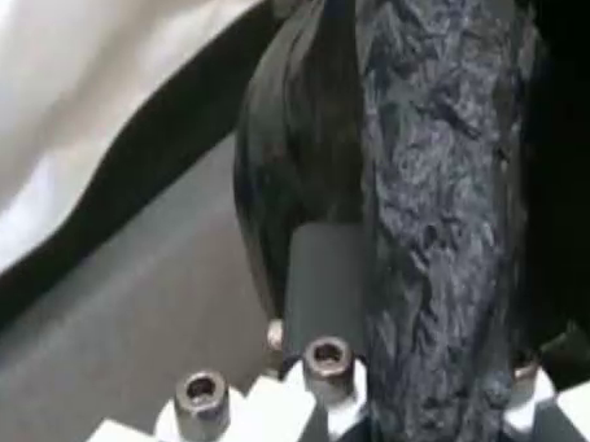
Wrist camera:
Can you measure the surface at [170, 196] to the surface at [357, 357], in cm? No need to be exact. Format: JSON
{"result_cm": 31}
In terms of depth, which comes first from the camera: the surface at [357, 357] or the surface at [8, 196]? Format: JSON
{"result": "surface at [357, 357]"}
Let me know the depth of the surface at [472, 232]. In cm, please. No need to be exact. Format: JSON
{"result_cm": 9}
Of the surface at [339, 232] and the surface at [310, 402], which has the smaller depth? Format: JSON
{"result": "surface at [310, 402]"}
How far off is the surface at [459, 46] from whoever took this picture, in cm? No need to be exact. Format: JSON
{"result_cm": 9}
For the log: distance between the surface at [339, 232] and the surface at [472, 232], in cm? No need to be exact. Format: JSON
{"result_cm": 3}
